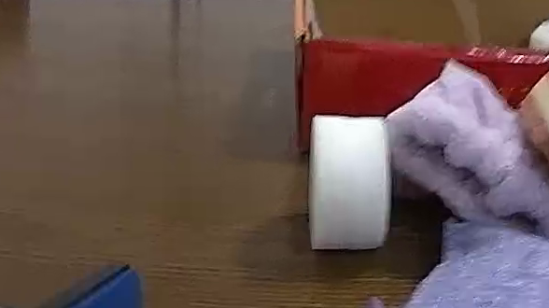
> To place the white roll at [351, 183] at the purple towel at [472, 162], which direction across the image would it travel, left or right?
right
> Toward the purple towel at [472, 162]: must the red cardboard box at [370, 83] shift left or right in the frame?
right
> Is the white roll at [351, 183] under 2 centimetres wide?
no
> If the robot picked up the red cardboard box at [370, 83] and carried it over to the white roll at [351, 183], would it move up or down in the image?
down
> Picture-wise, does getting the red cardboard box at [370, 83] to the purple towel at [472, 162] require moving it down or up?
down
